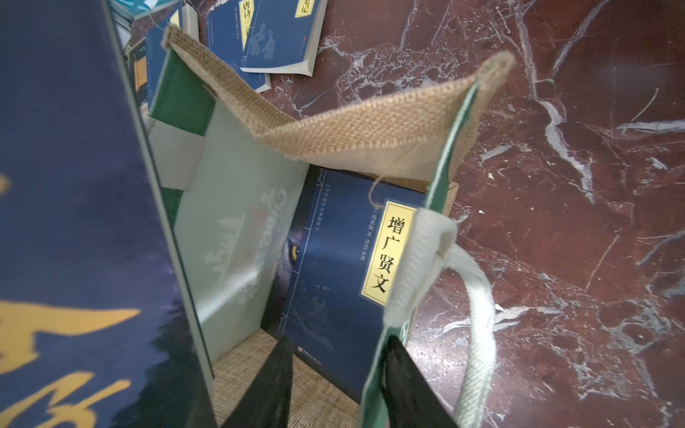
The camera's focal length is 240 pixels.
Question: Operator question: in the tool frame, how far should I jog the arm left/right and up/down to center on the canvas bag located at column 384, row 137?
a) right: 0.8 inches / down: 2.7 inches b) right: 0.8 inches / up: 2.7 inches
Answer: b

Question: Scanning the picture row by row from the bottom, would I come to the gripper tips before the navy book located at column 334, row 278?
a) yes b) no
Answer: a

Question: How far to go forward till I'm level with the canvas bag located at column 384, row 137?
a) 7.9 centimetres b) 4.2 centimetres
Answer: b

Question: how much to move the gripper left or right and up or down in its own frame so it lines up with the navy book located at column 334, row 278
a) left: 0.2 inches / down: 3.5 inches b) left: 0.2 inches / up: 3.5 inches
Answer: a

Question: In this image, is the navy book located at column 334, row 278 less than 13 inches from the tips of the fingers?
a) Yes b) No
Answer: a

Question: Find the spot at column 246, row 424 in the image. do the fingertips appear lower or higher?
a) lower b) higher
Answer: b

